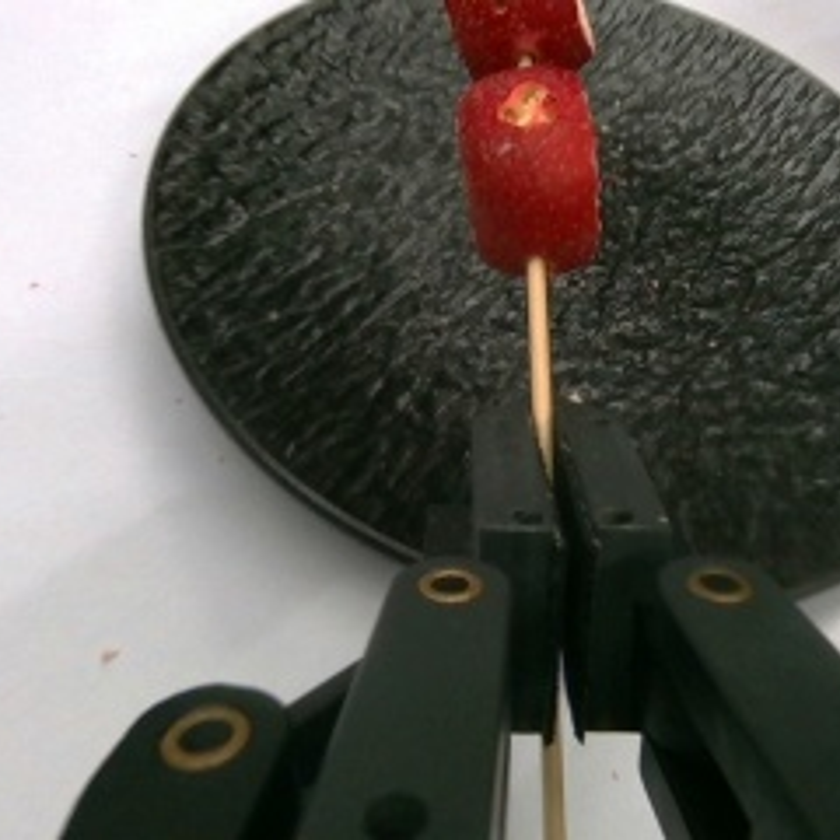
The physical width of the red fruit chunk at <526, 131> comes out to 18 millimeters.
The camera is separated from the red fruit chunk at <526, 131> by 98 millimeters.
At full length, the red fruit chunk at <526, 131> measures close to 25 millimeters.
